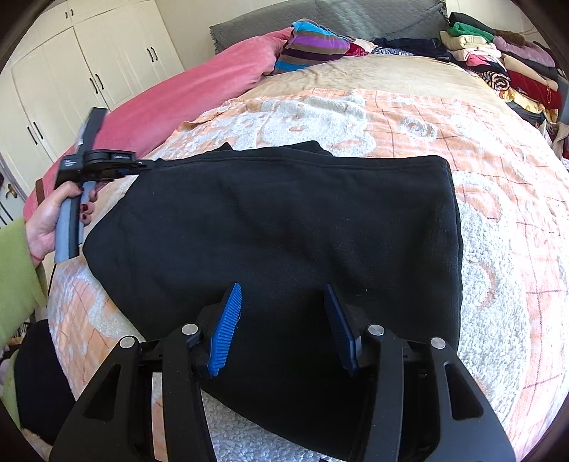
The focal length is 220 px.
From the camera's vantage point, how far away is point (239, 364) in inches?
4.05

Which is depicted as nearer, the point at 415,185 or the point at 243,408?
the point at 243,408

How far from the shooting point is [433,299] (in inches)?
3.46

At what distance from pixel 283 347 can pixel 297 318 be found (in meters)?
0.02

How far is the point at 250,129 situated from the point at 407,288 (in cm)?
36.5

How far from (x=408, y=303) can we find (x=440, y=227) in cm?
5.2

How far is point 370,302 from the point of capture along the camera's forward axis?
0.348ft

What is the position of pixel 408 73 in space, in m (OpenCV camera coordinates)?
(0.457, -0.584, 0.529)

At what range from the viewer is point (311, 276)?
0.410 ft

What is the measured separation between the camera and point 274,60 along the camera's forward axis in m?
0.75

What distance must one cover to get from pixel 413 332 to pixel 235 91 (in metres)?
0.82

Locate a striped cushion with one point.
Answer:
[313, 46]

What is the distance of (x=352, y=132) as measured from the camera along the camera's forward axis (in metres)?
0.28

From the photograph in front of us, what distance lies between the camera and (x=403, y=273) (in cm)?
10.6

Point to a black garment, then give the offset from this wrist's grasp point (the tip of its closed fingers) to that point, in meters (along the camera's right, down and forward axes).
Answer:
[285,227], offset (0.000, -0.041, 0.020)

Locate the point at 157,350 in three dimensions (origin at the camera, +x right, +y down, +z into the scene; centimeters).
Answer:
(-4.7, 4.4, 6.4)

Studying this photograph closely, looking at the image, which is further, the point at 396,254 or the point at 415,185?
the point at 415,185

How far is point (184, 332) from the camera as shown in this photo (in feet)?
0.23

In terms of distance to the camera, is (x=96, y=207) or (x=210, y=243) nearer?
(x=210, y=243)
